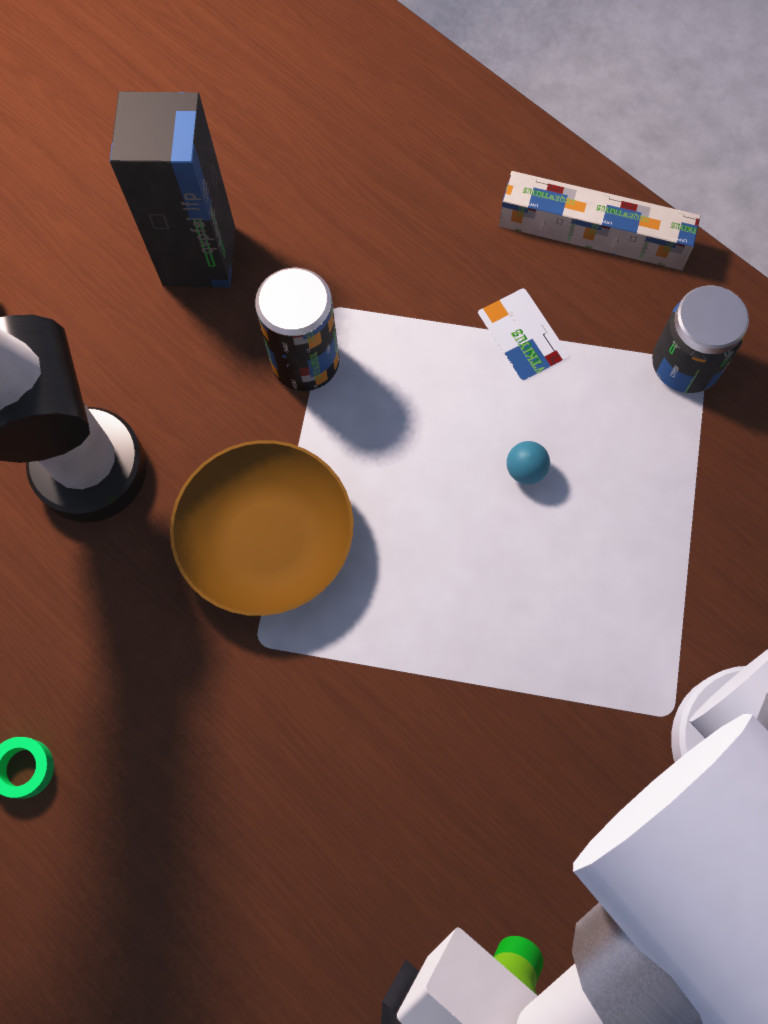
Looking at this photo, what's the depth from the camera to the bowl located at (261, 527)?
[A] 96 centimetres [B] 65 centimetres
[A]
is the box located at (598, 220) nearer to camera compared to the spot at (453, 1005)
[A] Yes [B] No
[B]
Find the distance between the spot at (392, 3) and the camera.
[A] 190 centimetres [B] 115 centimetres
[B]
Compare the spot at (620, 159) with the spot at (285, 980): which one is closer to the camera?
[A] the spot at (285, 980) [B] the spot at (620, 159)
[A]
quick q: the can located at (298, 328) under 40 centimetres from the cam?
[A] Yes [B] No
[B]
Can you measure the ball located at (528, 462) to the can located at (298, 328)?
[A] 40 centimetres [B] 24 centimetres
[B]
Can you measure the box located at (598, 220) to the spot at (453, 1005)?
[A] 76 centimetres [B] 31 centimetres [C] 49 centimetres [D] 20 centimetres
[A]
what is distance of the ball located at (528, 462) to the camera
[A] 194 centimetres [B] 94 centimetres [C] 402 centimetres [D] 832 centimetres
[B]
